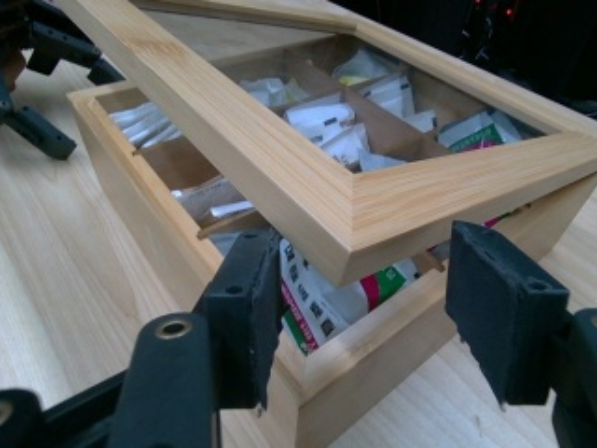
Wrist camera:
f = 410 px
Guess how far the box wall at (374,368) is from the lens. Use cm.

Looks like 15.2 cm.

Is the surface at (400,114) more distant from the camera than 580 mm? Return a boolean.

False

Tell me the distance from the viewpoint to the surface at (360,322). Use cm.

Close to 14.3 cm.

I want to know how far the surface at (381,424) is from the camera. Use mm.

The depth is 190 mm.

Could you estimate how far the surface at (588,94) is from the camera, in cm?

It's about 177.2 cm away.

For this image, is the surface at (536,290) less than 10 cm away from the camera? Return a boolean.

True

